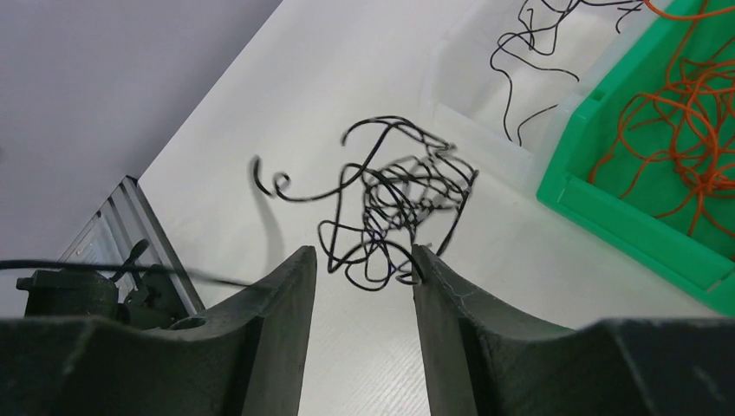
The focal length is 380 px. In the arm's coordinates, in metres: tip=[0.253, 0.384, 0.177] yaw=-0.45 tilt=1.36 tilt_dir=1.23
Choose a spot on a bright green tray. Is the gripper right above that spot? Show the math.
Bright green tray: pixel (690, 260)
Where the gripper would land: (463, 315)
Error right in the picture ≈ 0.134 m
Error up in the picture ≈ 0.012 m
Picture right, in the arm's axes = (cos(yaw), sin(yaw)) = (cos(-0.45), sin(-0.45)) = (0.900, -0.435)
Picture up, in the arm's axes = (-sin(yaw), cos(yaw)) = (0.435, 0.900)
Move = error right × picture right + error up × picture up = 0.134 × (0.900, -0.435) + 0.012 × (0.435, 0.900) = (0.126, -0.047) m
New position = tip + move = (0.253, 0.384) + (0.126, -0.047) = (0.379, 0.337) m
Length of the move = √(0.126² + (-0.047)²) = 0.134 m
Lined up (within 0.02 m)? 0.134 ≥ 0.02, so no
